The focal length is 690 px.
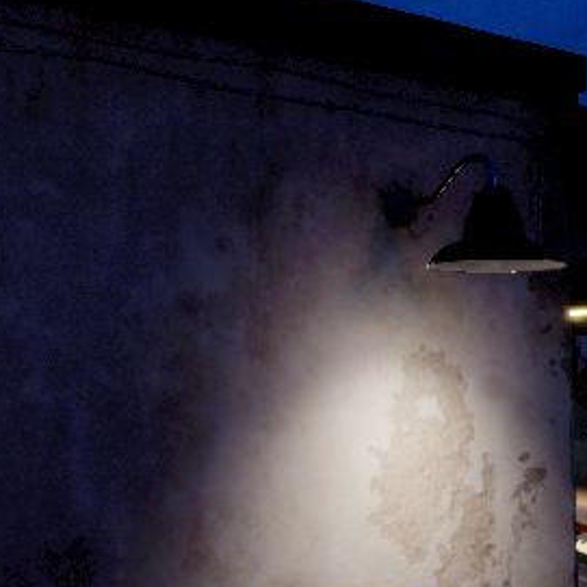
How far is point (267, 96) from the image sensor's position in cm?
285

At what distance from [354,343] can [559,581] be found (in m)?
1.57

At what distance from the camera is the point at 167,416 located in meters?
2.57

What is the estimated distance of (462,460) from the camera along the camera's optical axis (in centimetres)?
333

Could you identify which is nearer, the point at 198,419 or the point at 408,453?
the point at 198,419

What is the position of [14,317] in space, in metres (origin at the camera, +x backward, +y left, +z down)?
(-2.26, 0.97, 0.08)

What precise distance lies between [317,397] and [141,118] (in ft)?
4.35

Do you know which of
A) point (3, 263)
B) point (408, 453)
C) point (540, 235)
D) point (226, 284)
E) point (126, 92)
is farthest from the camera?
point (540, 235)

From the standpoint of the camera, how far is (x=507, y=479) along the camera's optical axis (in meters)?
3.47

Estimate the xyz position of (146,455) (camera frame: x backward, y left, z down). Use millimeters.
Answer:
(-2512, 548, 594)

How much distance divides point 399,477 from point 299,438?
0.52 metres

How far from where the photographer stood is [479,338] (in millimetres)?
3425

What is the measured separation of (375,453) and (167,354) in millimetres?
1036

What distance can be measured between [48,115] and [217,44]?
783mm

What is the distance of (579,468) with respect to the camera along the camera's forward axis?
904 inches

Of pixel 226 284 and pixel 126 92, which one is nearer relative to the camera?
pixel 126 92

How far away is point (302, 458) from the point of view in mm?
2878

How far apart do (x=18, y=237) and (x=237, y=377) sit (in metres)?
1.00

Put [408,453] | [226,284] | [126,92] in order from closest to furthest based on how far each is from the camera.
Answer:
[126,92] → [226,284] → [408,453]

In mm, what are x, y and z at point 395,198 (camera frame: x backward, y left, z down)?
(-3195, -417, -425)

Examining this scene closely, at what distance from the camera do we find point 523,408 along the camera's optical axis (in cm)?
355

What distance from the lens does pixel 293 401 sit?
287 centimetres

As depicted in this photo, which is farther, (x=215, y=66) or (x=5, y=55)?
(x=215, y=66)
